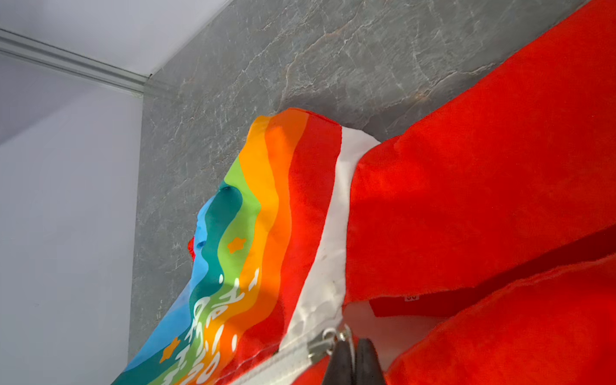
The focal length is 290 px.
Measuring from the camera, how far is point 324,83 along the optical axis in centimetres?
27.6

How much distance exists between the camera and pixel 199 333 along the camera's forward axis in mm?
256

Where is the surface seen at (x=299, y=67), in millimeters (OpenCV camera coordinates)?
(-6, -121, 305)

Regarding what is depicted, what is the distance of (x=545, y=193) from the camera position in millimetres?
126

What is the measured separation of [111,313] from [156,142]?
349mm

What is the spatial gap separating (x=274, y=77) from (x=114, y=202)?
21.01 inches

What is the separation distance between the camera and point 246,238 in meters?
0.262

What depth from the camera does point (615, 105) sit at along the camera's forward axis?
0.368 ft

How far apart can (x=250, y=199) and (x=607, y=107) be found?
0.245 meters

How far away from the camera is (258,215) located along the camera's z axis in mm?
256

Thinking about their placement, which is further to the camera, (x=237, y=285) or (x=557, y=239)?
(x=237, y=285)

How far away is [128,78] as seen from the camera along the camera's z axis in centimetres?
71.3

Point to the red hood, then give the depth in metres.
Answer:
[561,166], 0.123 metres

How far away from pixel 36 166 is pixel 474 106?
2.476 feet

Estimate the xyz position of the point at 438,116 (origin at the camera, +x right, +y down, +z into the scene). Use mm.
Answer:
(81, -44, 168)

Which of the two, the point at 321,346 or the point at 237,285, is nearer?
the point at 321,346

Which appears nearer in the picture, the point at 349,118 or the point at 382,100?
the point at 382,100

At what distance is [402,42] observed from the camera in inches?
8.46
